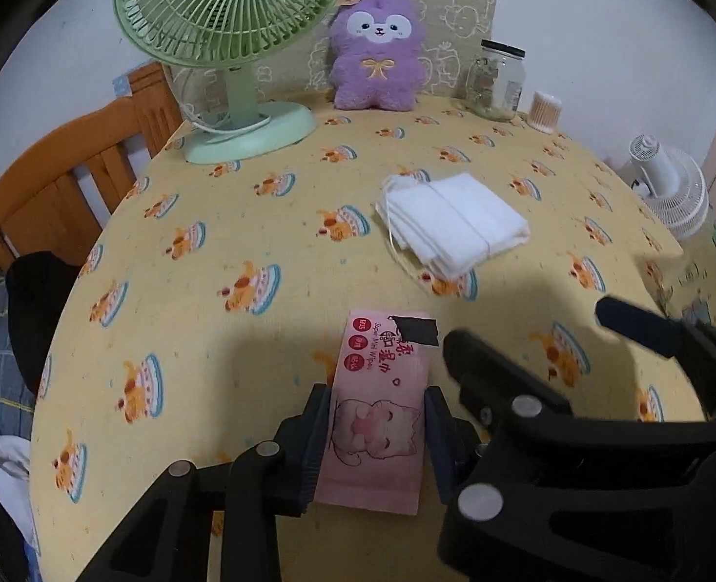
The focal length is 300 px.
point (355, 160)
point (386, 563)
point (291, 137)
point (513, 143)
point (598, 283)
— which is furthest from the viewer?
point (513, 143)

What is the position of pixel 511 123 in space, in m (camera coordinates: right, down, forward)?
(0.258, -0.298, 0.414)

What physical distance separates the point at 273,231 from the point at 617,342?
249 mm

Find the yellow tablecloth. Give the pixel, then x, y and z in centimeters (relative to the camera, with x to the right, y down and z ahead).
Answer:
[274, 248], at (-5.5, -2.8, 19.0)

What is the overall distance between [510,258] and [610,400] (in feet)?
0.379

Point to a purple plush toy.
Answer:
(376, 52)

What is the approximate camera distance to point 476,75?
36.5 centimetres

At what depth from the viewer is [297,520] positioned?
93mm

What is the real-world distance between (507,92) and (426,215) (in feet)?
1.279

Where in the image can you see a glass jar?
[498,82]

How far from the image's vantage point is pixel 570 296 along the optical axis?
16.6cm

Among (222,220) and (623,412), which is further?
(222,220)

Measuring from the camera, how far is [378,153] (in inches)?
11.10

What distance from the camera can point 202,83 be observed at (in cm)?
38.2

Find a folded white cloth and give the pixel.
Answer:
[449, 226]

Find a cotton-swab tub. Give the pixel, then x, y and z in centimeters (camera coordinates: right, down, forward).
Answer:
[545, 111], at (32.1, -32.7, 38.3)

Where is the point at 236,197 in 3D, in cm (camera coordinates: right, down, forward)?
(-10.3, -8.1, 23.3)

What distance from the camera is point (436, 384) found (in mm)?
129

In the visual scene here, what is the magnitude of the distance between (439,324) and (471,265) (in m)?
0.044

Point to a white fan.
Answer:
[664, 189]

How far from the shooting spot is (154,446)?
10.7cm

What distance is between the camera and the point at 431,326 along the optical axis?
143mm

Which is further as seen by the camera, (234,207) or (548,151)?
(548,151)
